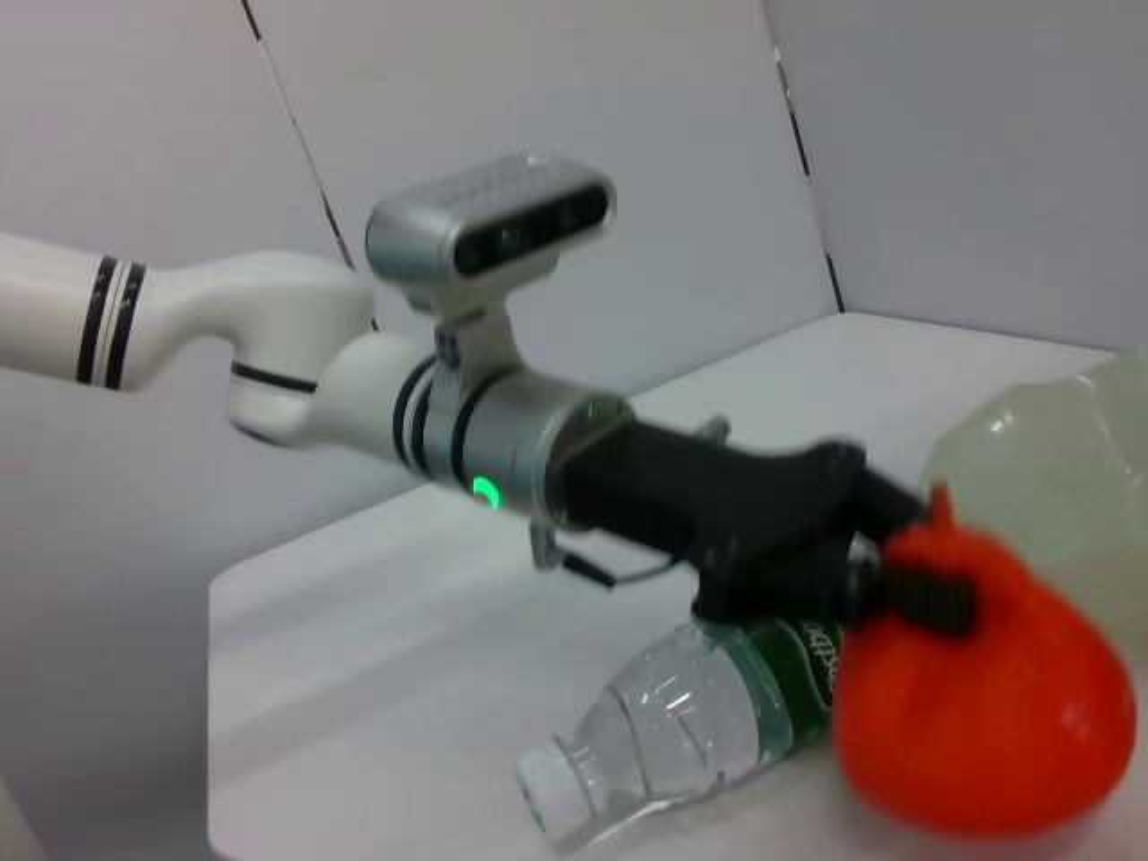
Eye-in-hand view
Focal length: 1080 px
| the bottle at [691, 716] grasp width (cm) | 6 |
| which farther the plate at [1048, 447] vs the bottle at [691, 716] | plate |
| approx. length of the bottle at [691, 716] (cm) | 11 |
